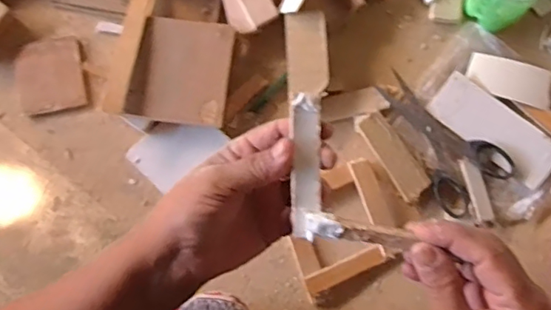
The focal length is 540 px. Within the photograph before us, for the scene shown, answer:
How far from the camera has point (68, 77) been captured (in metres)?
0.55

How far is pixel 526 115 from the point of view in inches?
20.34

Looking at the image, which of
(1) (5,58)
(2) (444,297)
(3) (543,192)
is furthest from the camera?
(1) (5,58)

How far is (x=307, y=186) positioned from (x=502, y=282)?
12.6cm

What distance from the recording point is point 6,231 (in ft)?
4.60

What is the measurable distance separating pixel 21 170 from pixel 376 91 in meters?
1.17

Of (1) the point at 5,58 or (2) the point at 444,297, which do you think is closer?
(2) the point at 444,297

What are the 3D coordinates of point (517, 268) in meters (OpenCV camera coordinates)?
(0.136, 0.064, 0.292)

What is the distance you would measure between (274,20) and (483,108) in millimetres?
222

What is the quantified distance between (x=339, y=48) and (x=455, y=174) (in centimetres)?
17.0

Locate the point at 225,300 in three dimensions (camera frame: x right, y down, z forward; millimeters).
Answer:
(-41, 125, 462)

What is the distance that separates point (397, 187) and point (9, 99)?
0.39 metres

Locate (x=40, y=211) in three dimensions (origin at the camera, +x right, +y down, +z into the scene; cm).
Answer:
(-58.9, 14.3, 139.5)

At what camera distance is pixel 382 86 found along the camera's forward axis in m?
0.53

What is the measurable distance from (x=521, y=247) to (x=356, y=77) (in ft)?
0.76

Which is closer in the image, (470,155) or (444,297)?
(444,297)

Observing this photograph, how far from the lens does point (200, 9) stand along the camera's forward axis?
54.7cm

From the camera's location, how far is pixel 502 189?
51.1 centimetres

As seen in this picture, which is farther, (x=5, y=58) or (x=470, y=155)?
(x=5, y=58)

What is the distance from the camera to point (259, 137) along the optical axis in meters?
0.37

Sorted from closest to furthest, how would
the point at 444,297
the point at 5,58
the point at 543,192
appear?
1. the point at 444,297
2. the point at 543,192
3. the point at 5,58

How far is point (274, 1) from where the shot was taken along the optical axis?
538mm

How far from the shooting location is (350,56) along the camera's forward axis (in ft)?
1.78
